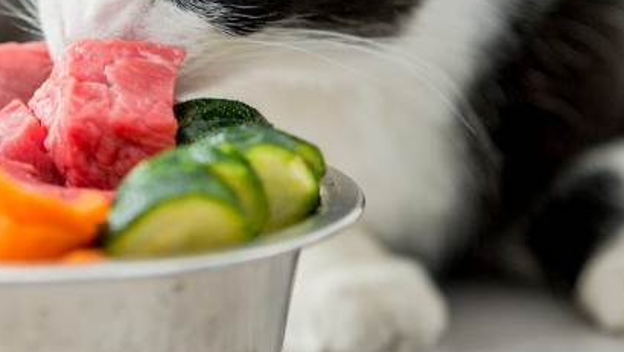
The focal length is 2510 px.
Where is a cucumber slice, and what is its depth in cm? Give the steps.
Location: (174, 211)
Opposite edges: (110, 212), (242, 211)
Span in pixels = √((242 - 110)² + (212 - 211)²) = 132 px
Real span ≈ 2.7 cm
Distance = focal length × real span / span in pixels = 2510 × 2.7 / 132 = 51.3 cm
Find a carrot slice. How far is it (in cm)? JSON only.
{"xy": [50, 204], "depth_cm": 50.7}
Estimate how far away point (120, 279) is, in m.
0.501
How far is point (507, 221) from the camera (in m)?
0.713
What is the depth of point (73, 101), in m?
0.557
